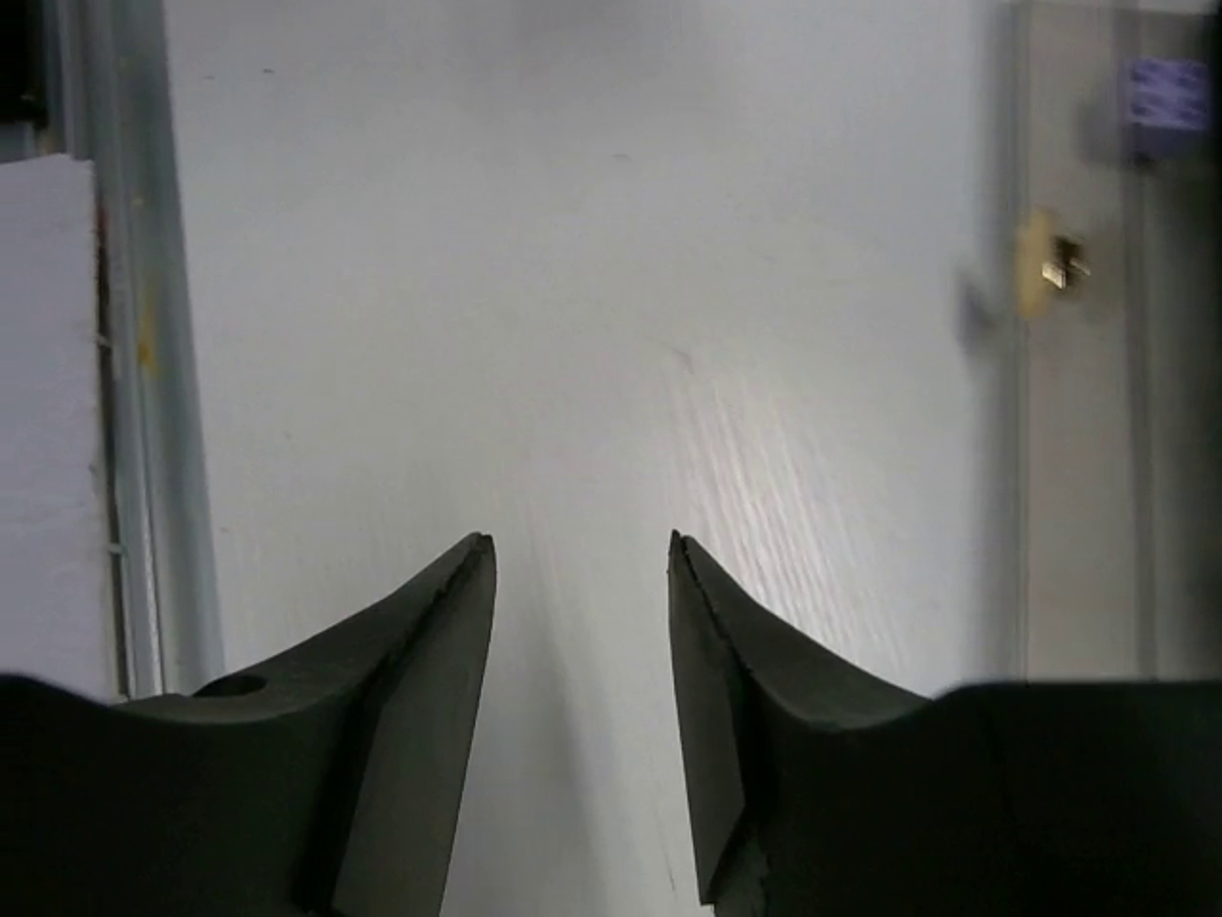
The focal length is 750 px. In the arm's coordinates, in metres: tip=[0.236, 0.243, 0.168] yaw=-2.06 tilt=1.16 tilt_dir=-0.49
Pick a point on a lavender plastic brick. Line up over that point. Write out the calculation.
Lavender plastic brick: at (1165, 90)
Spot straight below the gripper: (596, 616)
Gap right in the image ~ 0.237 m
Gap up in the image ~ 0.215 m
Image right, in the arm's axes = (cos(yaw), sin(yaw)) = (cos(-2.06), sin(-2.06)) = (-0.470, -0.883)
Image up, in the arm's axes = (-sin(yaw), cos(yaw)) = (0.883, -0.470)
Move = gap right * image right + gap up * image up = 0.237 * (-0.470, -0.883) + 0.215 * (0.883, -0.470) = (0.078, -0.310) m
Target = tip + move = (0.236, 0.243) + (0.078, -0.310) = (0.314, -0.067) m
Distance to move = sqrt(0.078**2 + (-0.310)**2) = 0.320 m
Lined up to begin with (within 0.02 m)? 0.320 >= 0.02, so no
